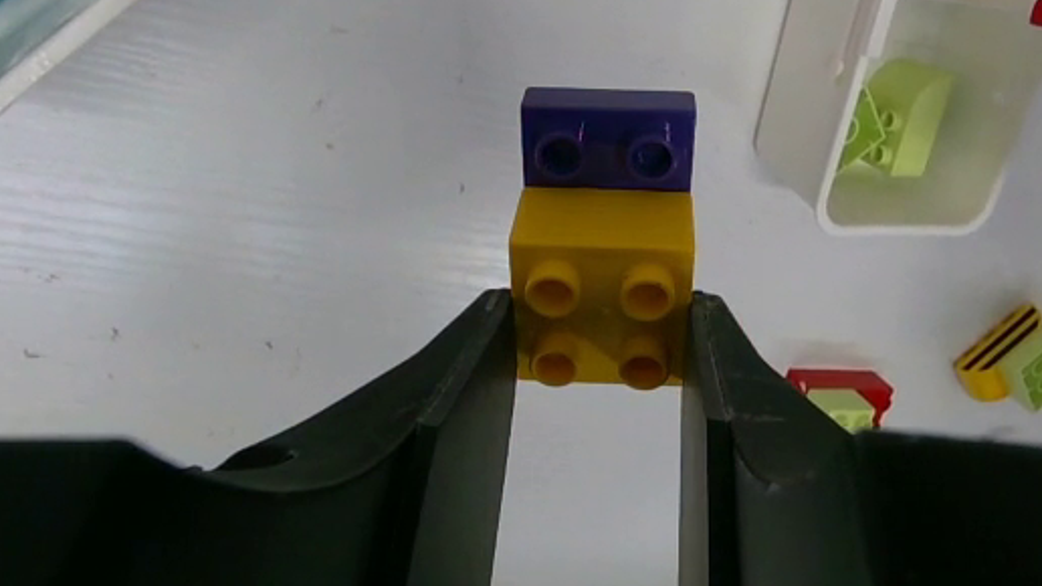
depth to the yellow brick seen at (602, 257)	13.3 cm
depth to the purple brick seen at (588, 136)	14.2 cm
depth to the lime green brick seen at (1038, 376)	45.7 cm
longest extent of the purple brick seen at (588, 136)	3.0 cm
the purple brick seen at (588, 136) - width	1.8 cm
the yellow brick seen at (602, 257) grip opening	3.0 cm
